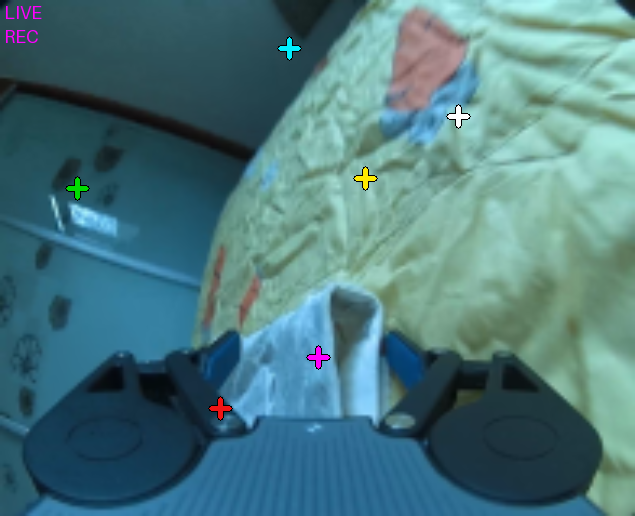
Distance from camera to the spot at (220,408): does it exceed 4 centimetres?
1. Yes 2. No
1.
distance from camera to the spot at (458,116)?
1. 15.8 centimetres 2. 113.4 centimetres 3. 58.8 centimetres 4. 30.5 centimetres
1.
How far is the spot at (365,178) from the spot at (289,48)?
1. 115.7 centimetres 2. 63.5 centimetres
1.
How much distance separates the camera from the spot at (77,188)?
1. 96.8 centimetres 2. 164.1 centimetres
1.
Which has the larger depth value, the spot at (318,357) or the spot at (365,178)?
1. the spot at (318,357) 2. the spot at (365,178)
2.
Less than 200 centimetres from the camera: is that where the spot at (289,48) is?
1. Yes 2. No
1.
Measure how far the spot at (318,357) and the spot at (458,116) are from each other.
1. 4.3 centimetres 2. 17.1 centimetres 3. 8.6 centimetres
2.
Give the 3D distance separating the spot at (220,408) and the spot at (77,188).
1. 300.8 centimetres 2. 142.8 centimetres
2.
